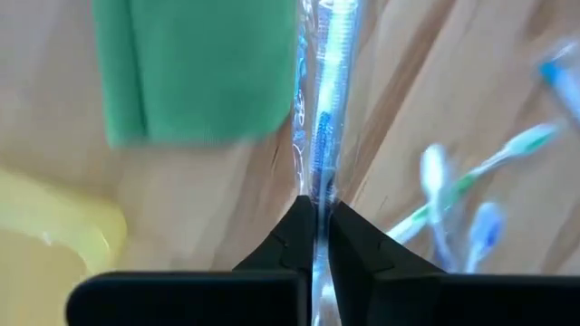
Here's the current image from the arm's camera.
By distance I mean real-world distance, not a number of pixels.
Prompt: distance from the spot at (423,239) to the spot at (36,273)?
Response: Approx. 10 inches.

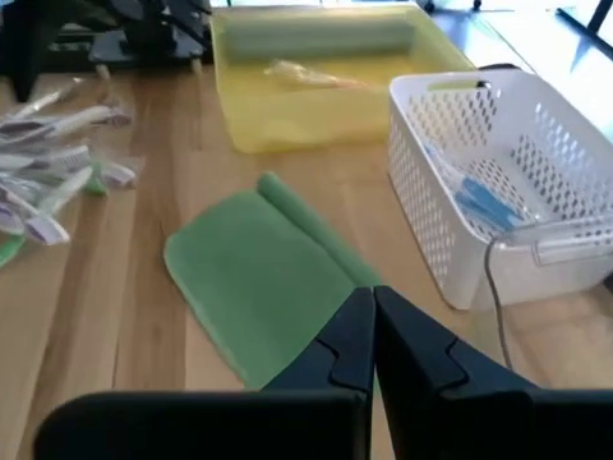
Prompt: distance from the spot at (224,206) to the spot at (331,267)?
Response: Approx. 4 inches.

